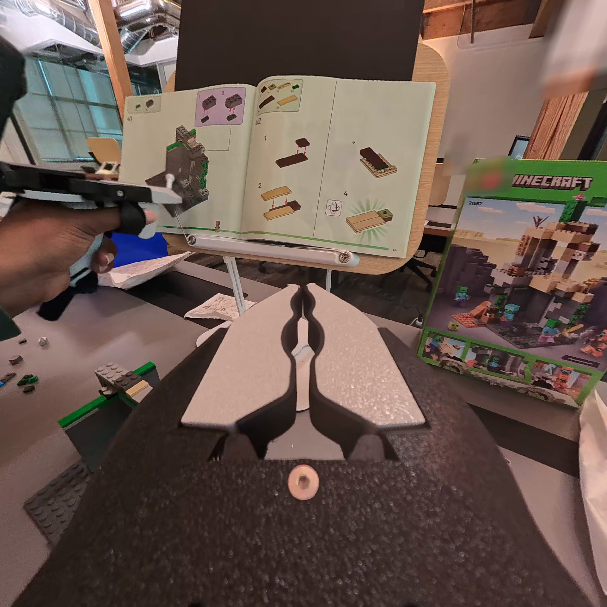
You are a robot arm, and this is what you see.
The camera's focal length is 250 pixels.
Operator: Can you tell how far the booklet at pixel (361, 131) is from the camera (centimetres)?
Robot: Looks like 26.9 centimetres.
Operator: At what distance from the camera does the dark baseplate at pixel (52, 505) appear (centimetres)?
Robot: Its depth is about 21.3 centimetres.
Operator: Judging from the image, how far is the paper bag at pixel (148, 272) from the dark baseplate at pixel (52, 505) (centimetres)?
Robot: Close to 37.5 centimetres.
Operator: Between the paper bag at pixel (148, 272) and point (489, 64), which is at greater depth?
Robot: I'd go with point (489, 64).
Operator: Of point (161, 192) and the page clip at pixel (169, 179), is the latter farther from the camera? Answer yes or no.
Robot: yes
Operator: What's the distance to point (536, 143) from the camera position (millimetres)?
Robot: Point (536, 143) sits about 1789 millimetres away.
